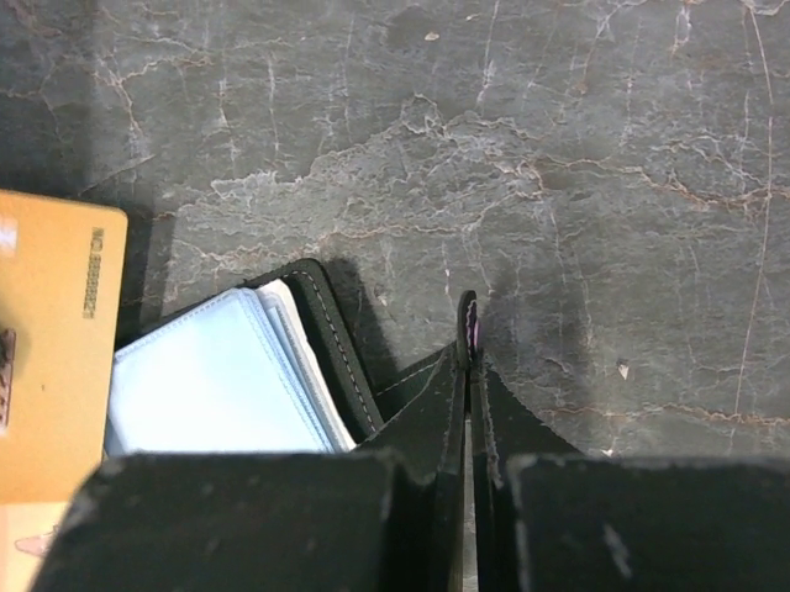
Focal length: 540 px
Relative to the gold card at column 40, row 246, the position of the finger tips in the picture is lower.
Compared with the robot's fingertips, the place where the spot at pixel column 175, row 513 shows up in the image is lower.
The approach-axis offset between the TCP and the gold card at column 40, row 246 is 0.021 m.
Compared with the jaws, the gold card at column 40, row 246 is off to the left.
